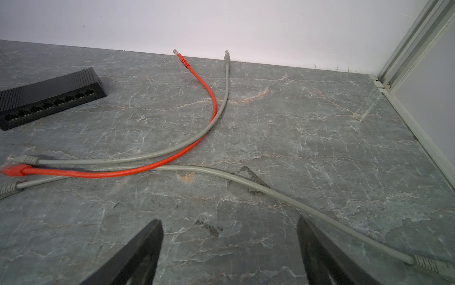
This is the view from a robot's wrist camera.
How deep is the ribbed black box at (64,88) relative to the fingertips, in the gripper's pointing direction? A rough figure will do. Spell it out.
Twenty-one centimetres.
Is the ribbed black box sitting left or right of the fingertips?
Left.
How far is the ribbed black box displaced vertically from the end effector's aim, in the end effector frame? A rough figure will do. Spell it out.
Four centimetres up.
